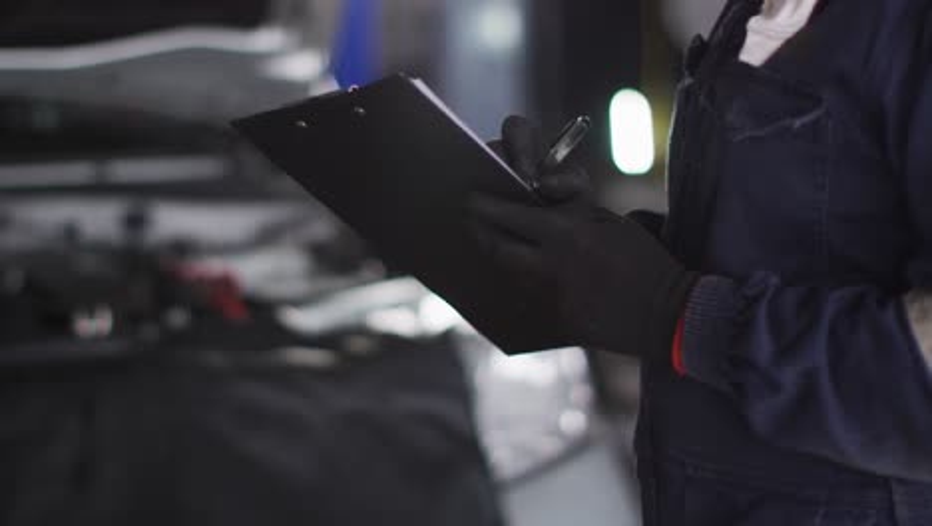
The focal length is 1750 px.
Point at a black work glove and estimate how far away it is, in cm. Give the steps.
Position in the image: (584, 263)
Opposite edges: (474, 196), (672, 335)
Size in pixels = √((672 - 474)² + (335 - 196)²) = 242 px
True size ≈ 18.9 cm
Depth = focal length · true size / size in pixels = 1750 · 18.9 / 242 = 136.7 cm
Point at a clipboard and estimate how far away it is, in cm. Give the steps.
Position in the image: (409, 194)
Opposite edges: (309, 98), (564, 345)
Size in pixels = √((564 - 309)² + (345 - 98)²) = 355 px
True size ≈ 29.1 cm
Depth = focal length · true size / size in pixels = 1750 · 29.1 / 355 = 143.5 cm
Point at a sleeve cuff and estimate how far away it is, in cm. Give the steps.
Position in the image: (709, 329)
Opposite edges: (703, 381), (715, 277)
Size in pixels = √((715 - 703)² + (381 - 277)²) = 105 px
True size ≈ 7.9 cm
Depth = focal length · true size / size in pixels = 1750 · 7.9 / 105 = 131.7 cm
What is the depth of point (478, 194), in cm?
137.5
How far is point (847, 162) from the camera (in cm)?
131.0
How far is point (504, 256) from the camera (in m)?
1.379
